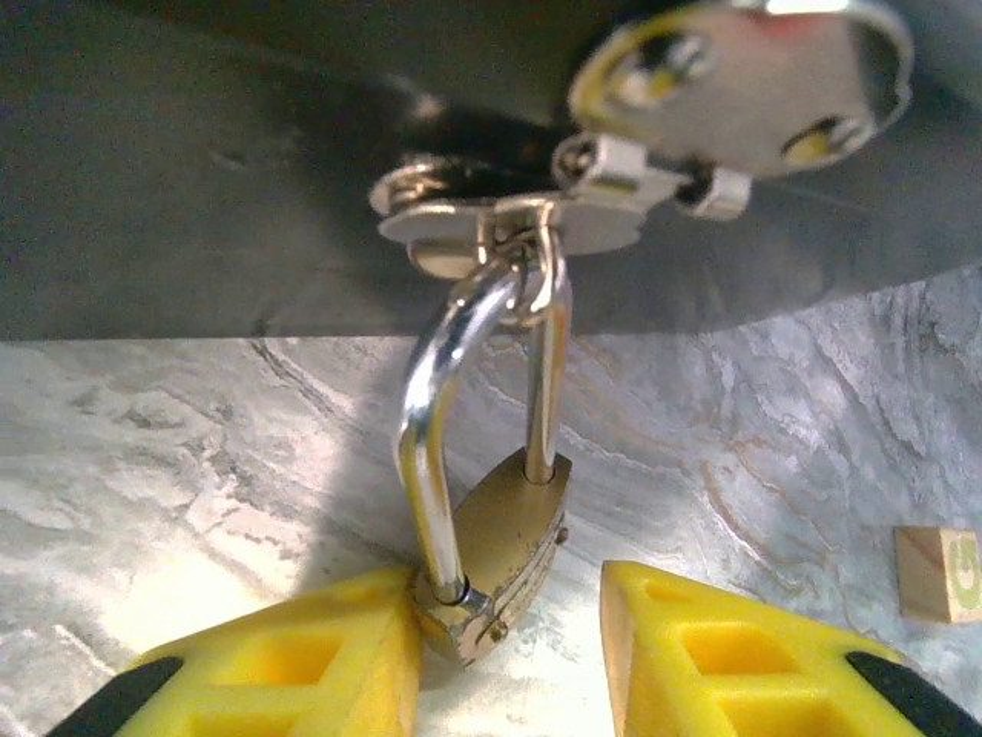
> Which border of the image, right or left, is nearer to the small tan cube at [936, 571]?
right
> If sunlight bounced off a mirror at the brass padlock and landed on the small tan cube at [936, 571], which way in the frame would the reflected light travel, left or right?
right
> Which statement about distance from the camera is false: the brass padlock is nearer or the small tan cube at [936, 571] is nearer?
the small tan cube is nearer
